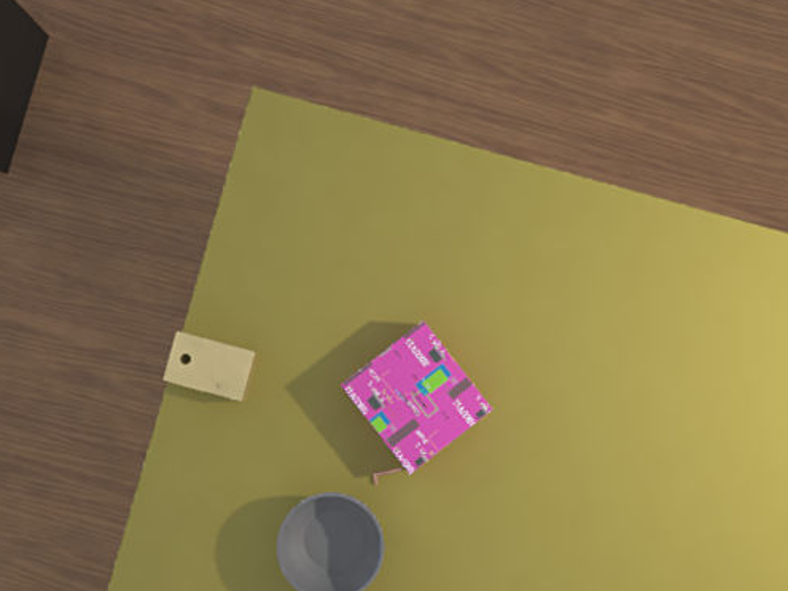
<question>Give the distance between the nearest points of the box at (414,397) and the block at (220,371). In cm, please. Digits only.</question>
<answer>11.5</answer>
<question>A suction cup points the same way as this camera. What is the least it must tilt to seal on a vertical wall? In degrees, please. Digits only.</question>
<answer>83</answer>
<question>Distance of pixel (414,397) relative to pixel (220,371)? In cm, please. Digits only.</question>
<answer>24.3</answer>
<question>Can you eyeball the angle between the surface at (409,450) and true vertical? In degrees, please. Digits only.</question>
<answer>90</answer>
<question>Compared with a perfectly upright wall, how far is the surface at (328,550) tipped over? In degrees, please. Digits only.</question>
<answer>90</answer>
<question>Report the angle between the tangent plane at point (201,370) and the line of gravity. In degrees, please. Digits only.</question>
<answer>90</answer>
